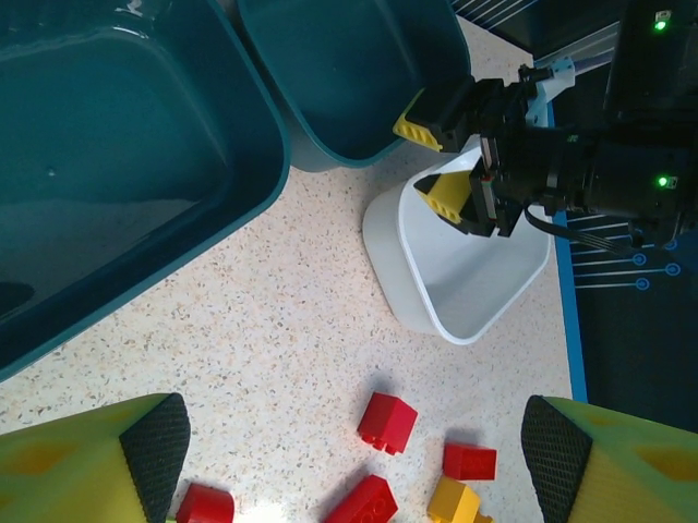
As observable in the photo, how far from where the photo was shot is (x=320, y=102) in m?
0.385

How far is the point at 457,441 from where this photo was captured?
46.1 cm

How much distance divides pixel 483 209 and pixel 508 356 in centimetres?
28.6

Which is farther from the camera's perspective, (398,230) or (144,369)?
(398,230)

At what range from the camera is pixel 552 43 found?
0.651 m

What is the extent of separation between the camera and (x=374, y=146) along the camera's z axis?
14.27 inches

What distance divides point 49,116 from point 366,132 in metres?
0.257

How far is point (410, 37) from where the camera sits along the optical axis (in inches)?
17.80

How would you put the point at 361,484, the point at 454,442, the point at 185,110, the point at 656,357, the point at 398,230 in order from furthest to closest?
the point at 656,357 > the point at 454,442 > the point at 361,484 > the point at 398,230 > the point at 185,110

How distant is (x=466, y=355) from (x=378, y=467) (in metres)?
0.166

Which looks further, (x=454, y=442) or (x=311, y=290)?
(x=454, y=442)

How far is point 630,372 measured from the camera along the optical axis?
2.102 ft

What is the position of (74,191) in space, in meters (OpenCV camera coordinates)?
(-0.167, -0.043, 0.256)

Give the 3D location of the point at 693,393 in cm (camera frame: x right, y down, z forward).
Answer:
(47.9, 18.5, 58.4)

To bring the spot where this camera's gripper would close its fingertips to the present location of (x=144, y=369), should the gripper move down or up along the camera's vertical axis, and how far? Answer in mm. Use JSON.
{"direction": "down", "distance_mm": 36}

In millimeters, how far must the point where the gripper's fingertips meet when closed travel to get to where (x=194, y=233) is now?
218

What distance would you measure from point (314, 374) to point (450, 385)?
0.601 ft

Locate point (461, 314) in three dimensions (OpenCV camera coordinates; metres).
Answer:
(0.117, 0.055, 0.439)

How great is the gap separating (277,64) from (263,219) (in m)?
0.137

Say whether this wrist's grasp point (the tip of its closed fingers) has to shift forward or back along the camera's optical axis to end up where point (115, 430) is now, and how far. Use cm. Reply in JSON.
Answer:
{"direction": "back", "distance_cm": 2.3}

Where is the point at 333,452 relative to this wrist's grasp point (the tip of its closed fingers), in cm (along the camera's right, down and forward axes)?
(-1.5, 12.9, 26.6)

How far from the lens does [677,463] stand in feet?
0.221

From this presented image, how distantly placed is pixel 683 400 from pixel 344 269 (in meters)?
0.554

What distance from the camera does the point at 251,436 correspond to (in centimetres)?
31.5

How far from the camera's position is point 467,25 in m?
0.555

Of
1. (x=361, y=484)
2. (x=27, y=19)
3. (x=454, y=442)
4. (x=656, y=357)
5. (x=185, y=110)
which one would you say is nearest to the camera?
(x=27, y=19)
